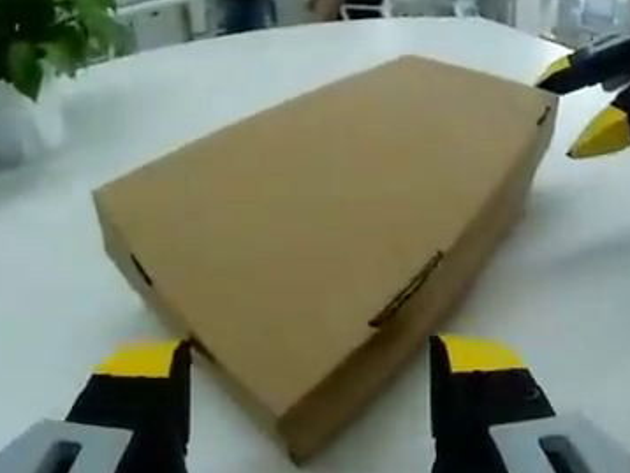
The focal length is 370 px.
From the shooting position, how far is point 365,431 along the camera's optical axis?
16.6 centimetres

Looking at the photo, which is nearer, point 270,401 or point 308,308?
point 270,401

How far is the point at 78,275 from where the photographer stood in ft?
0.82

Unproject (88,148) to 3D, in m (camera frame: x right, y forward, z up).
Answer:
(-0.301, 0.418, 0.106)

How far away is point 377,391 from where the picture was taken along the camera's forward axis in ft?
0.59

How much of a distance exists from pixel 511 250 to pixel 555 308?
2.31 inches

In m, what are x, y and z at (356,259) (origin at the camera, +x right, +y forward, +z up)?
(0.014, 0.124, -0.008)

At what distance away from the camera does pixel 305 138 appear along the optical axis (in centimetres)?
18.5

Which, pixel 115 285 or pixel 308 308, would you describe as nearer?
pixel 308 308

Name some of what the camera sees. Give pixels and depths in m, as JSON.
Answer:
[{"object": "brown cardboard shoe box", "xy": [324, 225], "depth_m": 0.136}]

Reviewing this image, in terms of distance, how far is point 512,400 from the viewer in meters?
0.07

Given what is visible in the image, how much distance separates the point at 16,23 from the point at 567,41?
505.4cm

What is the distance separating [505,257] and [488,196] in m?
0.11

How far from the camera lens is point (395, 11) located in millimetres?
2688

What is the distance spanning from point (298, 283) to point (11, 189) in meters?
0.45

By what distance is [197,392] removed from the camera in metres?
0.18

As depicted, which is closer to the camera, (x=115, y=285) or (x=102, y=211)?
(x=102, y=211)

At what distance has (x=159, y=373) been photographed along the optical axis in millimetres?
92
